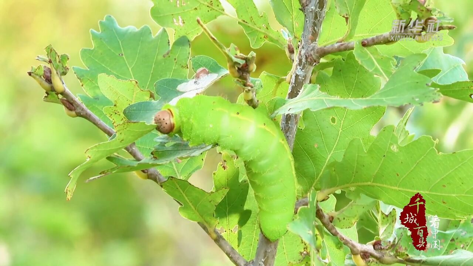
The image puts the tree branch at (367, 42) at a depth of 9.3in.
